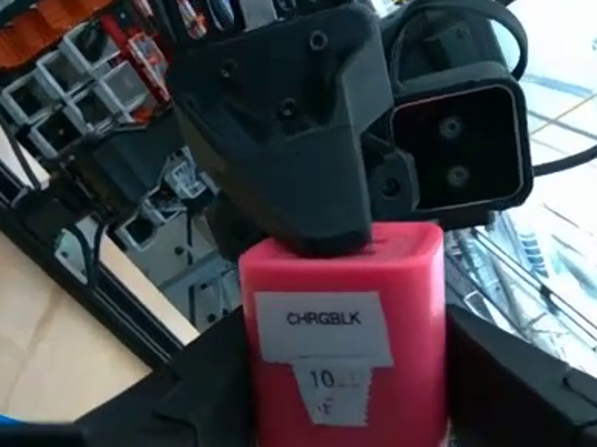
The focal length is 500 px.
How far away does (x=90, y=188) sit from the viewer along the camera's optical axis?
494 mm

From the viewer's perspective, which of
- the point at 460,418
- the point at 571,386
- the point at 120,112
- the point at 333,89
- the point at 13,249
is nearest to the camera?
the point at 571,386

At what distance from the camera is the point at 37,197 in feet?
1.651

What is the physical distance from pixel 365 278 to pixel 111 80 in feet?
7.091

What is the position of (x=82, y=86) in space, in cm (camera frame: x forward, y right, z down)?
(200.4, -86.6, -54.7)

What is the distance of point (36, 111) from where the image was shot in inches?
78.34

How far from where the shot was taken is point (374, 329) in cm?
8.0

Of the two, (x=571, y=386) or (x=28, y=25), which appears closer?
(x=571, y=386)

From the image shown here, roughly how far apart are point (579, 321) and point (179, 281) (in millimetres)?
3605

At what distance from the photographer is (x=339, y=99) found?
105 millimetres

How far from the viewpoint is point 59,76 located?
203.2cm

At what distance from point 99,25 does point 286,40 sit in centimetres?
222.8

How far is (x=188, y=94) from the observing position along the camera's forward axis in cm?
12.1

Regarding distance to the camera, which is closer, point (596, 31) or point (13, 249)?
point (13, 249)

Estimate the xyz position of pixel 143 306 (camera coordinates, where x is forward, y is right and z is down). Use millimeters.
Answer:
(641, -200, 108)

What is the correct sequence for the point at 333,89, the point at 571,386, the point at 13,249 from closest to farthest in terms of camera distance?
1. the point at 571,386
2. the point at 333,89
3. the point at 13,249

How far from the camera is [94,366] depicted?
19.80 inches

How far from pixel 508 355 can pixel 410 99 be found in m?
0.116

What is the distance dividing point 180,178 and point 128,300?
1.513 m

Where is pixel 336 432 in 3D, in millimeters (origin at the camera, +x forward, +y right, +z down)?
(84, 6, 36)

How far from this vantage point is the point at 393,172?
0.541ft

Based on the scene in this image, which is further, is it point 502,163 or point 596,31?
point 596,31

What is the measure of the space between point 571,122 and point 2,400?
13.595 ft
